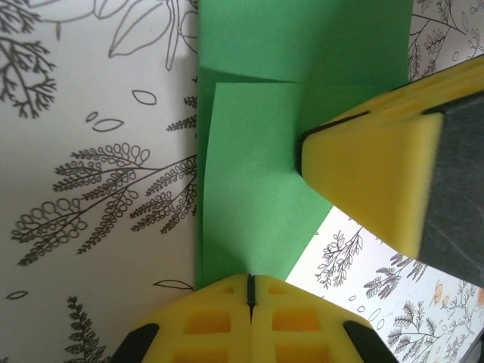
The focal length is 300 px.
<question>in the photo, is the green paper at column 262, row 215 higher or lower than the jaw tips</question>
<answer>higher</answer>
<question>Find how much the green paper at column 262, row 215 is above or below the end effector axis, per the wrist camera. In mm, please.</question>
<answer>up: 23mm</answer>
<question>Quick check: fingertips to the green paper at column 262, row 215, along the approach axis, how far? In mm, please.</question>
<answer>approx. 8mm</answer>
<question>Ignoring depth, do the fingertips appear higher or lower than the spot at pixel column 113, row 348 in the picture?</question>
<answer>higher</answer>
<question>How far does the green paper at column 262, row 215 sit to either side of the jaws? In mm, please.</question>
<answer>right: 4mm</answer>
